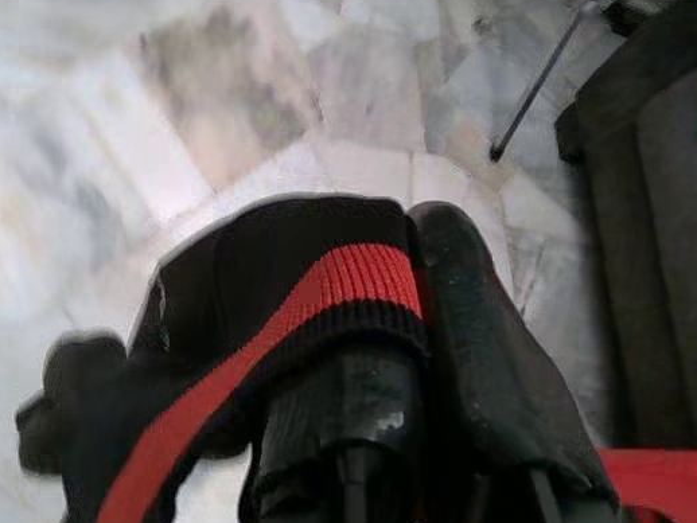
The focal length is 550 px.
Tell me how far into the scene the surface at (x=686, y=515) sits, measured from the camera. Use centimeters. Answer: Looks like 58.9 cm.
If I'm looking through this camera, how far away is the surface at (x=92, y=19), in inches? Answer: Approximately 35.7 in.
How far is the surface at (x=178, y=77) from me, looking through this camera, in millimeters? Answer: It's 943 mm away.
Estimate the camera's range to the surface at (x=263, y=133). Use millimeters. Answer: The depth is 984 mm.
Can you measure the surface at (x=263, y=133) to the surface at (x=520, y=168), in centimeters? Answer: Approximately 62.9 cm.
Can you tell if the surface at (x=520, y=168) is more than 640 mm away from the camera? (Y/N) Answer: Y.
